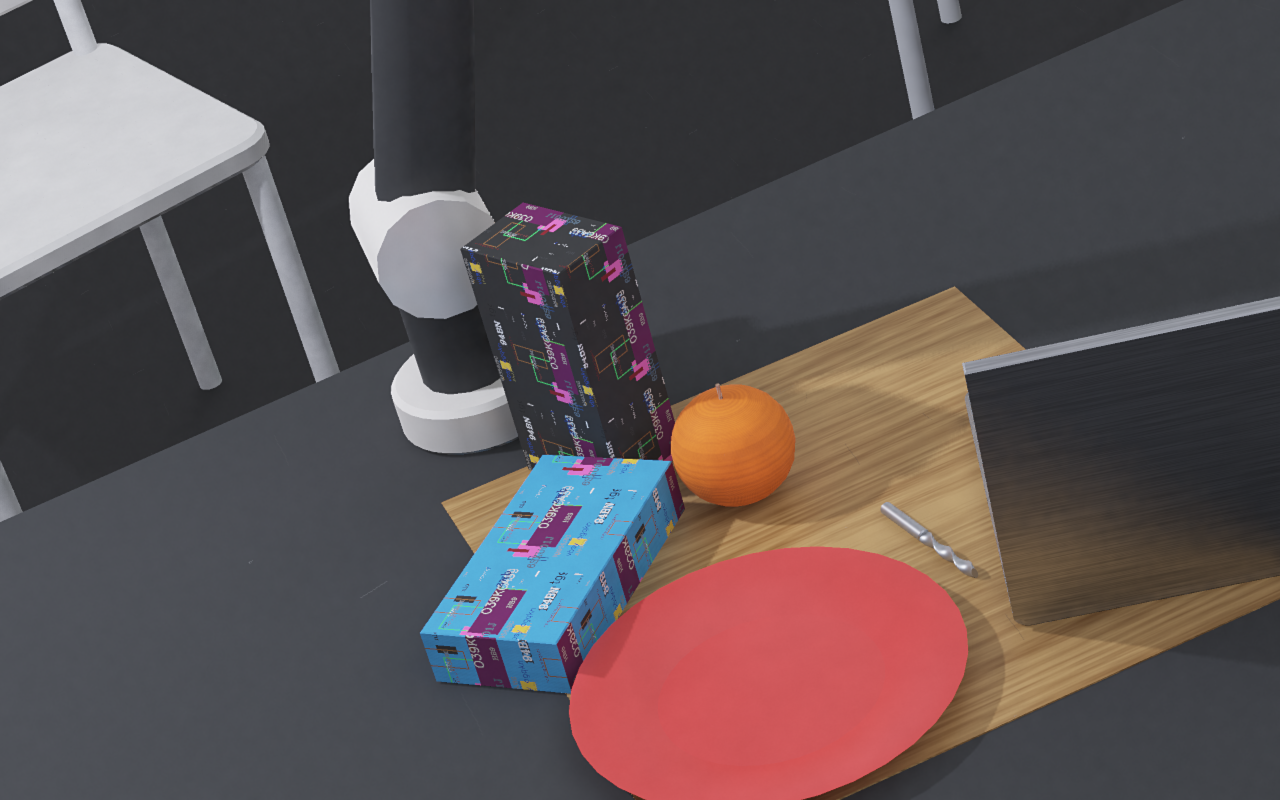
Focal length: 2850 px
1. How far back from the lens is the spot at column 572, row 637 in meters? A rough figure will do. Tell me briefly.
Somewhere near 1.6m.
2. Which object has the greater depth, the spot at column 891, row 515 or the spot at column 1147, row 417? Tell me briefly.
Probably the spot at column 891, row 515.
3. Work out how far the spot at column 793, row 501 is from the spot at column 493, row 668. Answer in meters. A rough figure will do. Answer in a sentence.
The distance is about 0.2m.
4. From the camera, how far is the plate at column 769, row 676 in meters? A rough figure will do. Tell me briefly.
Somewhere near 1.6m.
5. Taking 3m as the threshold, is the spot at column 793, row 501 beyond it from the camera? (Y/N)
N
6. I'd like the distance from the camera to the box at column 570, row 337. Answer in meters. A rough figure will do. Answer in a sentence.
The depth is 1.7m.
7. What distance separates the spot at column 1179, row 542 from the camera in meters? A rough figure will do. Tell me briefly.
1.5m from the camera.
